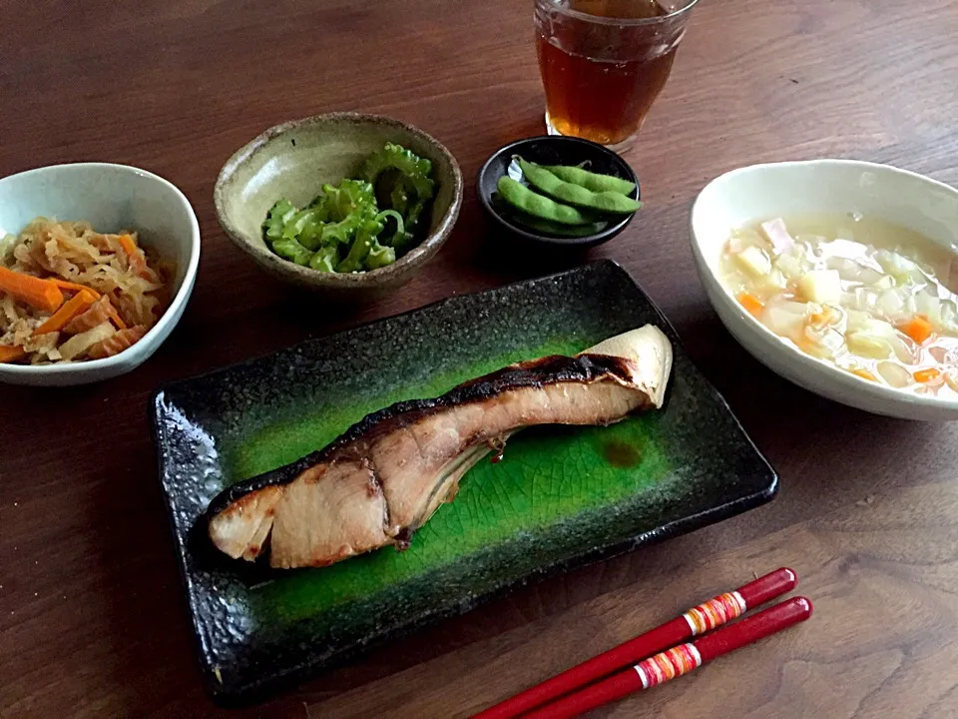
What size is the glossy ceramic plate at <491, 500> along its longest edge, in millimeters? about 234mm
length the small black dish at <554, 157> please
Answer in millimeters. about 81mm
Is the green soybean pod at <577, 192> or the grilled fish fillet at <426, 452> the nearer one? the grilled fish fillet
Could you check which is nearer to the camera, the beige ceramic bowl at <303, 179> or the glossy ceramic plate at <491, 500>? the glossy ceramic plate
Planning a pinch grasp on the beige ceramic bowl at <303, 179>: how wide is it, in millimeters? about 115mm
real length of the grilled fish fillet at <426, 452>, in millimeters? about 199mm
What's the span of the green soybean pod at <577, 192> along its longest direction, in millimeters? about 58mm
